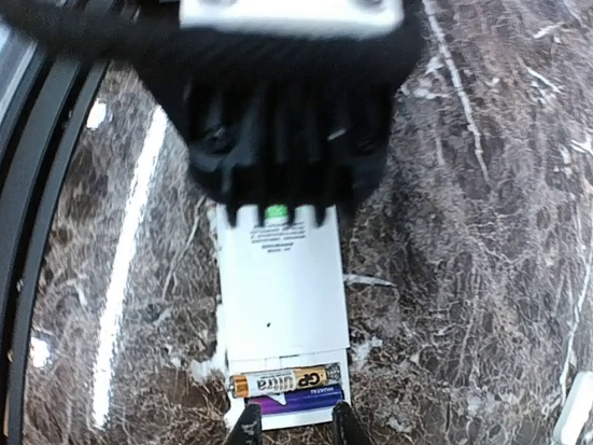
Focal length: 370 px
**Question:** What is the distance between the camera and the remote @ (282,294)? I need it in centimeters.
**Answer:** 16 cm.

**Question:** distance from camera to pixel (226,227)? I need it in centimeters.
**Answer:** 16 cm.

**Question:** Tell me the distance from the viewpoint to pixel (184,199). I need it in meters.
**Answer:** 0.18 m.

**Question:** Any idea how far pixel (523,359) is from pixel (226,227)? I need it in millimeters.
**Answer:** 195 mm.

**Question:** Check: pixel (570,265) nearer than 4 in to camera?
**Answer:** Nope.

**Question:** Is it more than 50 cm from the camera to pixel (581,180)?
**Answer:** Nope.

